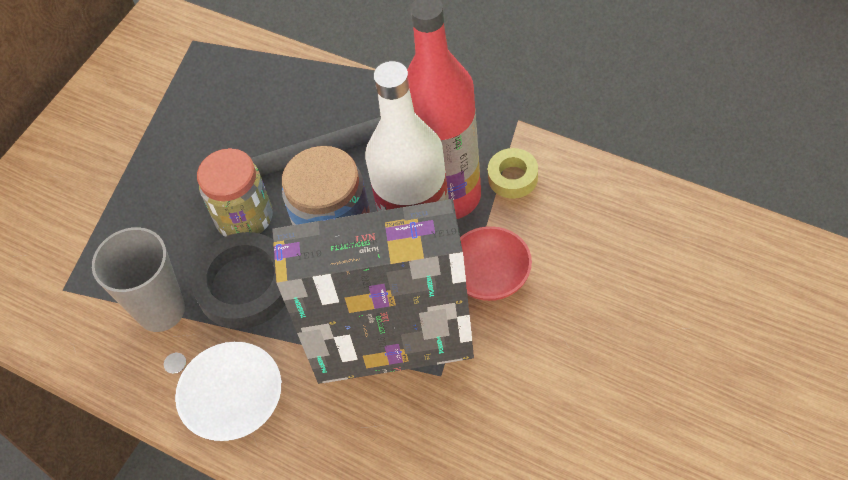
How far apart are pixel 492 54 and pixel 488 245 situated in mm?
1357

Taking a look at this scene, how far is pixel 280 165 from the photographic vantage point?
1251 millimetres

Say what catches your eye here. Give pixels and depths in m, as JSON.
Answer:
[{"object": "bowl", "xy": [494, 262], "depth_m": 1.170}]

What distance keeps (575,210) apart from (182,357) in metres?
0.465

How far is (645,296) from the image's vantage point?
3.728 feet

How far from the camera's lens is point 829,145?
2243 mm

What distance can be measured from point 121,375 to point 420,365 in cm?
32.4

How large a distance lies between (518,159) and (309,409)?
1.230 ft

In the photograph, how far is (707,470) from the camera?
1.030 meters

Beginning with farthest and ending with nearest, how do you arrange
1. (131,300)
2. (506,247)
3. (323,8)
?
(323,8) → (506,247) → (131,300)

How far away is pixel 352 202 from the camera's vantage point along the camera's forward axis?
109.3 centimetres

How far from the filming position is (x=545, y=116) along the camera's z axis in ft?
7.708

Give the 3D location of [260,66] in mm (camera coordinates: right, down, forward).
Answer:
(-210, -223, 1360)

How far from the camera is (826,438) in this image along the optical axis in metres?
1.037

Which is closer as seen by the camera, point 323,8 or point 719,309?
point 719,309

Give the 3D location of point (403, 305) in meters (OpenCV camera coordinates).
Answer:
(-0.019, 0.062, 0.998)

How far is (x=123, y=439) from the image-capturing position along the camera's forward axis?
1.961 m

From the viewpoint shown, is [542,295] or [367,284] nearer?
[367,284]
